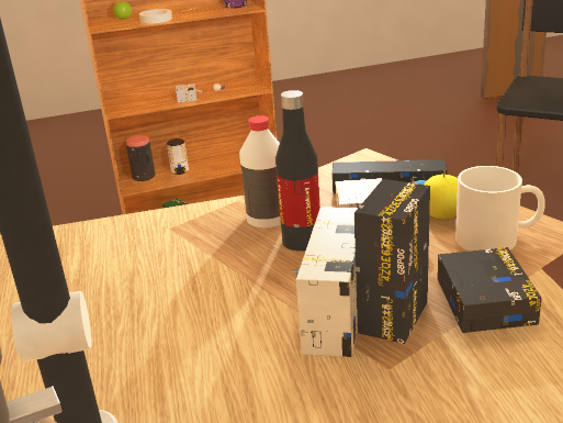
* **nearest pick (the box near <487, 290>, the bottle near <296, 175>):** the box
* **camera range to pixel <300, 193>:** 104.3 cm
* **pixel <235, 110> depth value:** 286.9 cm
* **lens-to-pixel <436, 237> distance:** 109.0 cm
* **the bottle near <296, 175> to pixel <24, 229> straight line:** 47.8 cm
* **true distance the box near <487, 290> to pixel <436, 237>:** 21.1 cm
